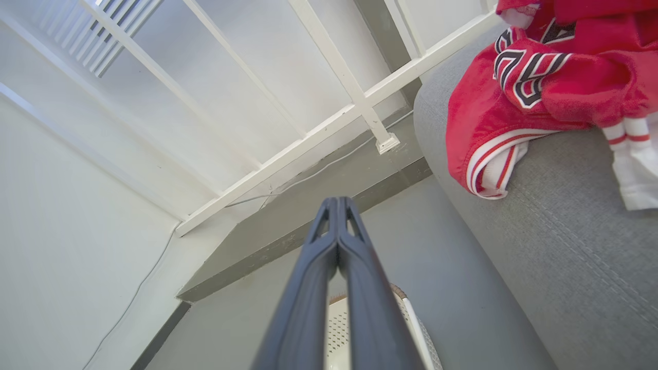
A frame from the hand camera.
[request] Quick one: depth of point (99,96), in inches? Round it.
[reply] 28 in.
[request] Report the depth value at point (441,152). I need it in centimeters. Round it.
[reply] 36 cm.
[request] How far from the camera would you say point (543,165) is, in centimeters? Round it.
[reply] 21 cm.
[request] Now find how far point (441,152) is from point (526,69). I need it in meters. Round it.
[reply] 0.18 m.
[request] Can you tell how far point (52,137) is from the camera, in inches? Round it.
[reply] 29 in.
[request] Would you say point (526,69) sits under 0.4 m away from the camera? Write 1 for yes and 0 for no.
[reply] 1
